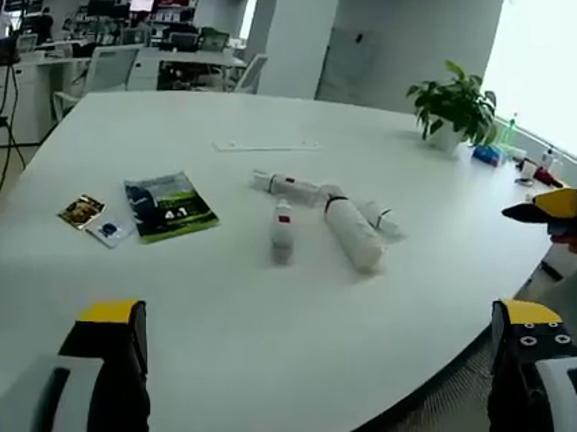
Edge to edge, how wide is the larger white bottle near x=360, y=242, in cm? Around 5.1 centimetres across.
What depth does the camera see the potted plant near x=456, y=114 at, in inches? The potted plant near x=456, y=114 sits about 39.1 inches away.
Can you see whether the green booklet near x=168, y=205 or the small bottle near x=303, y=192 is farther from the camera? It would be the small bottle.
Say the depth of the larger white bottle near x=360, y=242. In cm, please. The camera is 37.4 centimetres from the larger white bottle near x=360, y=242.
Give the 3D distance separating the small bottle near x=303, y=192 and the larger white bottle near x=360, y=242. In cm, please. Somewhere around 15.2 centimetres.
